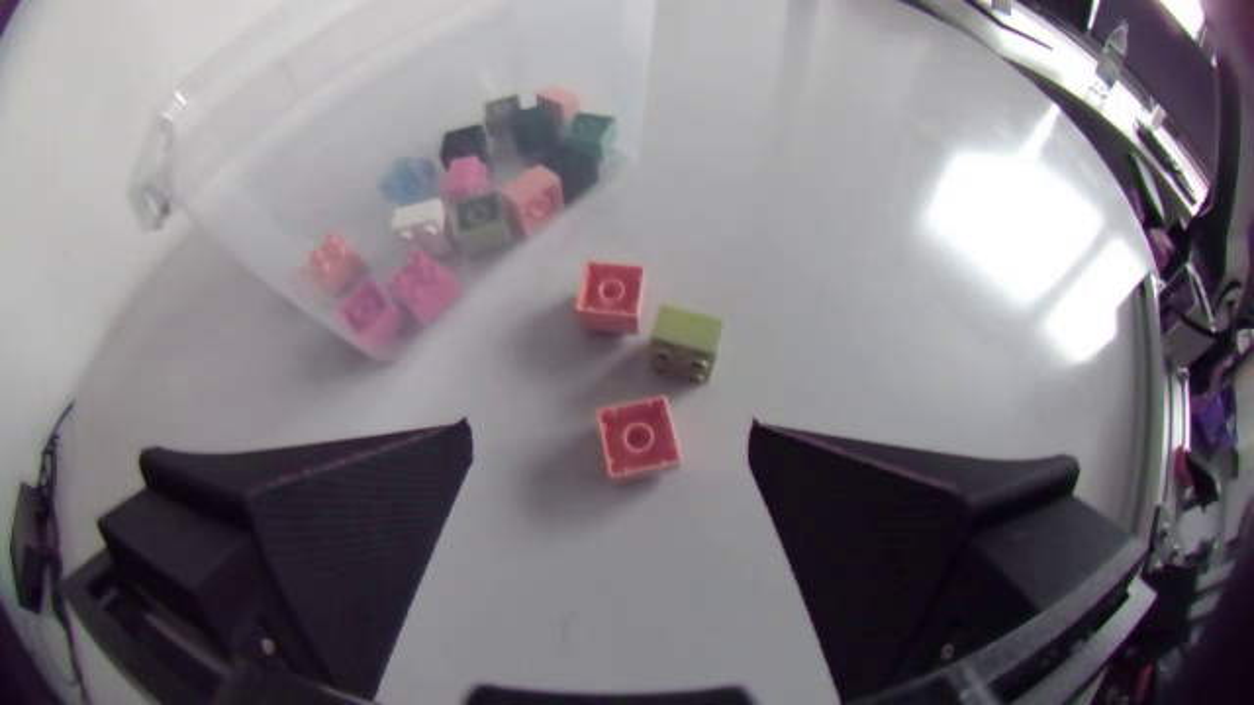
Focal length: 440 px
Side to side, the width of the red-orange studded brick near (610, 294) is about three centimetres.
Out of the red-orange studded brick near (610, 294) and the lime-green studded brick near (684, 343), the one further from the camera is the red-orange studded brick.
